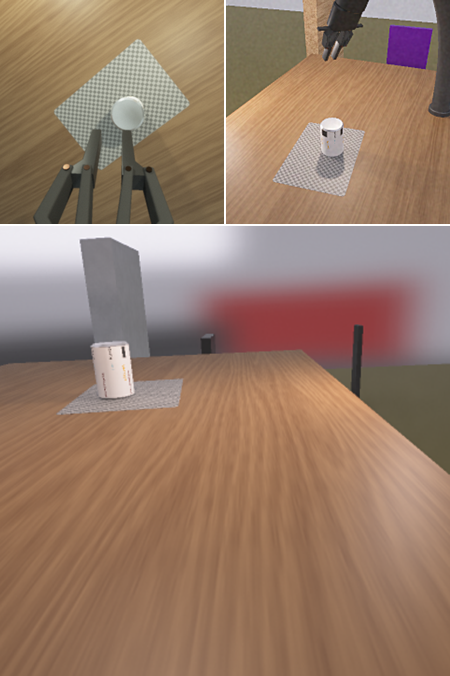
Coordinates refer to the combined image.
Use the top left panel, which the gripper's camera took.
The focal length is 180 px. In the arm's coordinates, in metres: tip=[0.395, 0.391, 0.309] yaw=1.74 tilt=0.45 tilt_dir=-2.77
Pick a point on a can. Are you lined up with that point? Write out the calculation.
Can: pixel (127, 113)
Where the gripper would land: (127, 112)
Error right in the picture: about 0.002 m
Error up in the picture: about -0.002 m
Picture right, in the arm's axes = (cos(yaw), sin(yaw)) = (cos(1.74), sin(1.74)) = (-0.168, 0.986)
Picture up, in the arm's axes = (-sin(yaw), cos(yaw)) = (-0.986, -0.168)
Move = error right * picture right + error up * picture up = 0.002 * (-0.168, 0.986) + (-0.002) * (-0.986, -0.168) = (0.002, 0.002) m
Goal = tip + move = (0.395, 0.391) + (0.002, 0.002) = (0.397, 0.393) m
Length of the move = sqrt(0.002^2 + 0.002^2) = 0.003 m
Lined up (within 0.02 m)? 0.003 < 0.02, so yes
